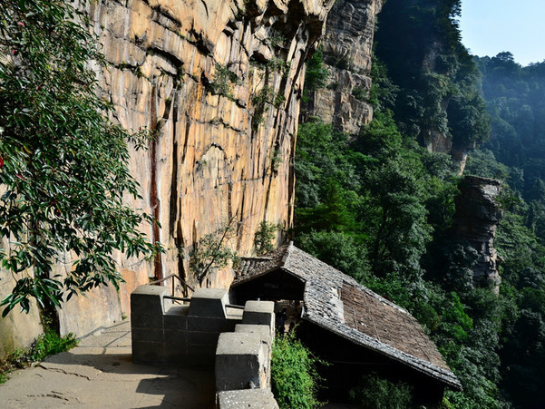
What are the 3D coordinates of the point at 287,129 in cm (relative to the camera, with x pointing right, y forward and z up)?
(89, 2230, 456)

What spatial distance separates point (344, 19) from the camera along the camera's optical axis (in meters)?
37.9

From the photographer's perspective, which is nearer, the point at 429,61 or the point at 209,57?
the point at 209,57

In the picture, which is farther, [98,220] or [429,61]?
[429,61]

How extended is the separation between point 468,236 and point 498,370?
11.3m

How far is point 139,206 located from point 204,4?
21.5 feet

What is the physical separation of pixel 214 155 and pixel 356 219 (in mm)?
17121

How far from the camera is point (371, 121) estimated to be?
40.5m

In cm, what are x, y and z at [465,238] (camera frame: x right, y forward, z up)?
(1711, 3222, -305)

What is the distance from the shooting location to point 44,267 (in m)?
3.67

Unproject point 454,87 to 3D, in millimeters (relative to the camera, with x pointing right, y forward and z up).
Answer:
(24621, 49150, 15801)

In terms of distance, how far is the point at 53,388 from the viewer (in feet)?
16.5

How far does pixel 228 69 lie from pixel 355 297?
10.1 m

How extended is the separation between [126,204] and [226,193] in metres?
7.26

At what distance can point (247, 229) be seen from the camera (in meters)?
17.6

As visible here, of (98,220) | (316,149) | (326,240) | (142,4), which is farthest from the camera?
(316,149)

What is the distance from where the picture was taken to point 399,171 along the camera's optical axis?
2618cm

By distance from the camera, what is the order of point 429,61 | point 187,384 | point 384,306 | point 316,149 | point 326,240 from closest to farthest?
point 187,384 → point 384,306 → point 326,240 → point 316,149 → point 429,61

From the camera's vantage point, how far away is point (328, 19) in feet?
125

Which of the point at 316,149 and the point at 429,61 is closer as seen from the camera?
the point at 316,149

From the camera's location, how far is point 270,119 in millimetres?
19274

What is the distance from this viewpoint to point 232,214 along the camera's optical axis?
618 inches

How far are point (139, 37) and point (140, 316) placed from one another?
6.53m
